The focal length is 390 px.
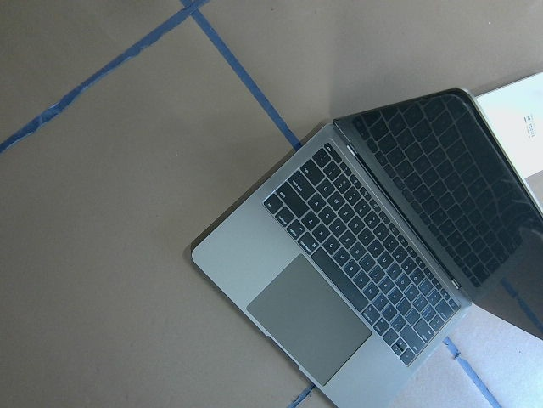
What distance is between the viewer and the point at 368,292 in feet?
1.529

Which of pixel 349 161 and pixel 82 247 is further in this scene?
pixel 349 161

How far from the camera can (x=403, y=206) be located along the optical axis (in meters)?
0.465

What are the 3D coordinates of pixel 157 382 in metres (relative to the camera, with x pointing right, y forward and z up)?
(-0.118, 0.407, -0.181)

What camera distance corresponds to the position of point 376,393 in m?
0.478

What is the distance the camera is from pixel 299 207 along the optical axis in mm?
436

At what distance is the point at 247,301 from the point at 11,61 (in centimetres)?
32.0

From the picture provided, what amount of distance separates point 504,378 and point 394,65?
1.476 ft

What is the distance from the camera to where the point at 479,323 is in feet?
1.725

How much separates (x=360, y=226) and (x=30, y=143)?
1.141 feet

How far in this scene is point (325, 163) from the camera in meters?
0.441

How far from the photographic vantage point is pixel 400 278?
47.7 centimetres

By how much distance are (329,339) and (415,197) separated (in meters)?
0.188

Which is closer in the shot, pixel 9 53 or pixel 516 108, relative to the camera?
pixel 9 53

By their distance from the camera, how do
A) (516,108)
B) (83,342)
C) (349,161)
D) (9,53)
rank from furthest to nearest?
1. (516,108)
2. (349,161)
3. (83,342)
4. (9,53)

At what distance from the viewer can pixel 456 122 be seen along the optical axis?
273 millimetres

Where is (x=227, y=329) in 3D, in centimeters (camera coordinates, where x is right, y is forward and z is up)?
(-4.7, 42.5, -13.2)

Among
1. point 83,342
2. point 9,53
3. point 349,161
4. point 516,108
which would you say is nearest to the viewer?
point 9,53

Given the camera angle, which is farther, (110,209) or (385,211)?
(385,211)

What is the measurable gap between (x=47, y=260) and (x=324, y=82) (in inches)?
13.25

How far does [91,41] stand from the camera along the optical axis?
370 millimetres

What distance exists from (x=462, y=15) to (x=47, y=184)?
51.0cm

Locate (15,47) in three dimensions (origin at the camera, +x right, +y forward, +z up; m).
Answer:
(-0.230, 0.353, 0.143)
